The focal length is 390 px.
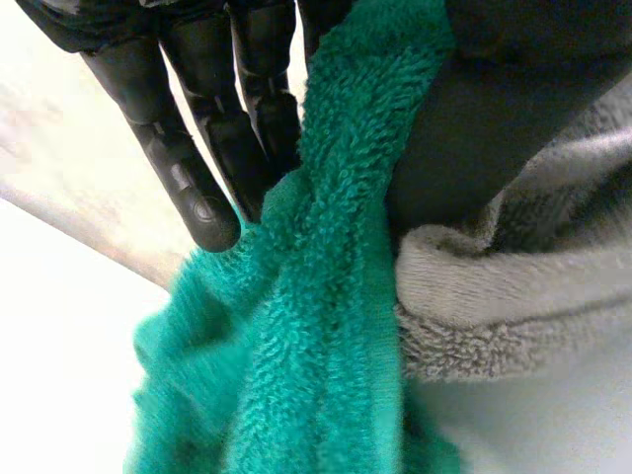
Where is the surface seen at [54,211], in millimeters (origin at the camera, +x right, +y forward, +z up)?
(-312, 458, 34)

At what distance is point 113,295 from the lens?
1.374ft

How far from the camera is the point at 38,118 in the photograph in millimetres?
429

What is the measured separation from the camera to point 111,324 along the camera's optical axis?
38.2cm

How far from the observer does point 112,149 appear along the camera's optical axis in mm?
456

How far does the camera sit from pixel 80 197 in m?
0.460

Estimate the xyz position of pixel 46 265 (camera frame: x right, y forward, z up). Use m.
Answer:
(-0.275, 0.391, -0.025)

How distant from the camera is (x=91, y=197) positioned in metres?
0.463

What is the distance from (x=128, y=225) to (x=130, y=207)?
0.023 meters

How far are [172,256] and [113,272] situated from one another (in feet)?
0.244

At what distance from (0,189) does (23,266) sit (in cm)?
13.1

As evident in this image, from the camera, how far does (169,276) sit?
0.511 m

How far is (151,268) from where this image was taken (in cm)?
50.2

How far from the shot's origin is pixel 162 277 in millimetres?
509

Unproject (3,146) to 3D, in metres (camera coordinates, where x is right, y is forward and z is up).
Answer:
(-0.349, 0.427, 0.104)

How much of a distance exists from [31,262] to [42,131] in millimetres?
156

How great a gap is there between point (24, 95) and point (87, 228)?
0.519 feet

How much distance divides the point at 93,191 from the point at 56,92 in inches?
4.46
